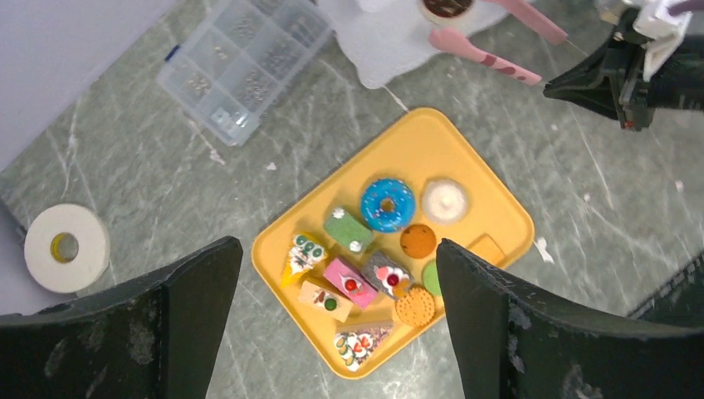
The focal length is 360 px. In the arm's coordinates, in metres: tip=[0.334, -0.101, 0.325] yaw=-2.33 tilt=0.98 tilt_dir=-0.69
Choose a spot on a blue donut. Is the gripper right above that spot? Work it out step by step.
Blue donut: pixel (387, 207)
Where the gripper would land: (369, 238)
Error right in the image ≈ 0.021 m
Error up in the image ≈ 0.038 m
Image right, in the arm's axes = (cos(yaw), sin(yaw)) = (cos(-2.33), sin(-2.33)) = (-0.688, -0.725)
Image up, in the arm's axes = (-sin(yaw), cos(yaw)) = (0.725, -0.688)
Move = error right · image right + error up · image up = 0.021 · (-0.688, -0.725) + 0.038 · (0.725, -0.688) = (0.013, -0.041) m
New position = tip + move = (0.334, -0.101) + (0.013, -0.041) = (0.347, -0.142) m
Distance to move = √(0.013² + (-0.041)²) = 0.043 m
Lined up (within 0.02 m)? 0.043 ≥ 0.02, so no
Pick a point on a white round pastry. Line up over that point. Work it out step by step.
White round pastry: pixel (443, 199)
Where the gripper would land: (369, 238)
Error right in the image ≈ 0.087 m
Error up in the image ≈ 0.046 m
Image right, in the arm's axes = (cos(yaw), sin(yaw)) = (cos(-2.33), sin(-2.33)) = (-0.688, -0.725)
Image up, in the arm's axes = (-sin(yaw), cos(yaw)) = (0.725, -0.688)
Move = error right · image right + error up · image up = 0.087 · (-0.688, -0.725) + 0.046 · (0.725, -0.688) = (-0.027, -0.095) m
New position = tip + move = (0.334, -0.101) + (-0.027, -0.095) = (0.307, -0.196) m
Distance to move = √((-0.027)² + (-0.095)²) = 0.099 m
Lined up before moving (within 0.02 m)? 0.099 ≥ 0.02, so no
